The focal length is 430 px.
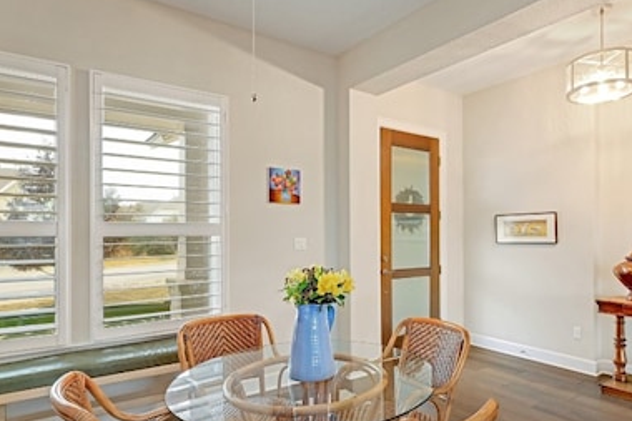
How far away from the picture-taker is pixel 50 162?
3.01 m

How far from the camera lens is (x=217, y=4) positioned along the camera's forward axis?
3375mm

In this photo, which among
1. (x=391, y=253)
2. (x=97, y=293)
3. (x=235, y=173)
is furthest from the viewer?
(x=391, y=253)

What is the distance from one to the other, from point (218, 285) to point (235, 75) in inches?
67.9

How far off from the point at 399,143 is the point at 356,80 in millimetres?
1045

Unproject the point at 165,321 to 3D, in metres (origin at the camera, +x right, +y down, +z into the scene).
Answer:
(-1.09, 0.85, 3.33)

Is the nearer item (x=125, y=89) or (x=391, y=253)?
(x=125, y=89)

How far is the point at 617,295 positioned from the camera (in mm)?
3634

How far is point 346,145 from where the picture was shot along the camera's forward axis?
4056mm

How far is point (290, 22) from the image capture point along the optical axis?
3589mm

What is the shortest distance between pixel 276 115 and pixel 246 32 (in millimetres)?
706

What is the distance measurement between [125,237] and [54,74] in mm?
1134

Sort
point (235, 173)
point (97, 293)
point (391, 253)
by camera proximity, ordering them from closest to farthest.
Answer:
point (97, 293)
point (235, 173)
point (391, 253)

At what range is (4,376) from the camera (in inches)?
101

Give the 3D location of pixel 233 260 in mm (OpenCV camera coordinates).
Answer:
(-646, 423, 3626)

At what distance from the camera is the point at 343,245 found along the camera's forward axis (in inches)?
158

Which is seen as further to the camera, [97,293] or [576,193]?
[576,193]

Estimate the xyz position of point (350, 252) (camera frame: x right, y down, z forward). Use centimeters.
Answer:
(35, 40, 395)

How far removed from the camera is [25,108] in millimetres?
2978

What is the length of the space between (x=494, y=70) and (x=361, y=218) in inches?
82.5

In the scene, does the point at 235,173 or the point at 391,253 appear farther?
the point at 391,253

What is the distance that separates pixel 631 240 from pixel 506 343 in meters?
1.70

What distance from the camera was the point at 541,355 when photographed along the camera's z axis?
409cm
